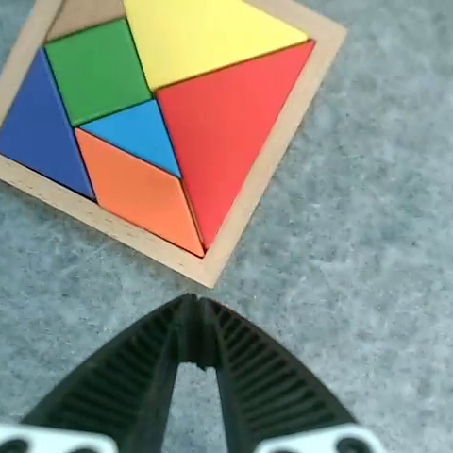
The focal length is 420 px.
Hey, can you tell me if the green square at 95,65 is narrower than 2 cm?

nope

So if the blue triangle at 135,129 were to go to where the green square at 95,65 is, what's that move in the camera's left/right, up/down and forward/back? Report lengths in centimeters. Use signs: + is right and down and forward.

(-1.6, -2.6, 0.0)

